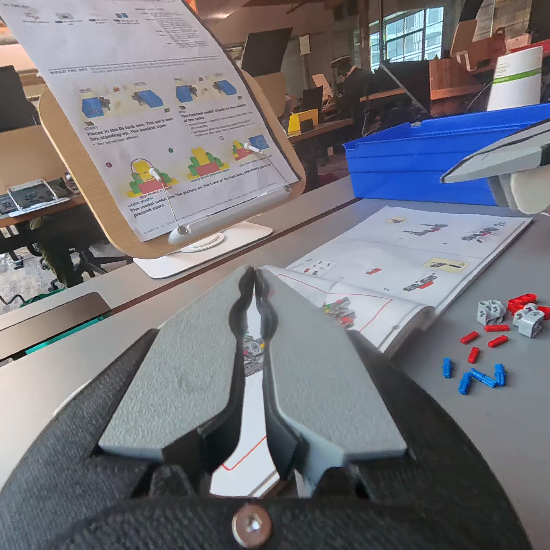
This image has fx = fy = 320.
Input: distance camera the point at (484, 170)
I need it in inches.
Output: 10.9 in
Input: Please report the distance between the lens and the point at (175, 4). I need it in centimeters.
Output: 55.9 cm
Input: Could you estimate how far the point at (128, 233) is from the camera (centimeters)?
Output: 38.0 cm
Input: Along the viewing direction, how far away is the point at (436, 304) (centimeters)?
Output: 29.6 cm
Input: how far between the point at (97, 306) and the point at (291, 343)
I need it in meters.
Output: 0.420 m
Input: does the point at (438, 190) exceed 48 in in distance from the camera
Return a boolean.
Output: false
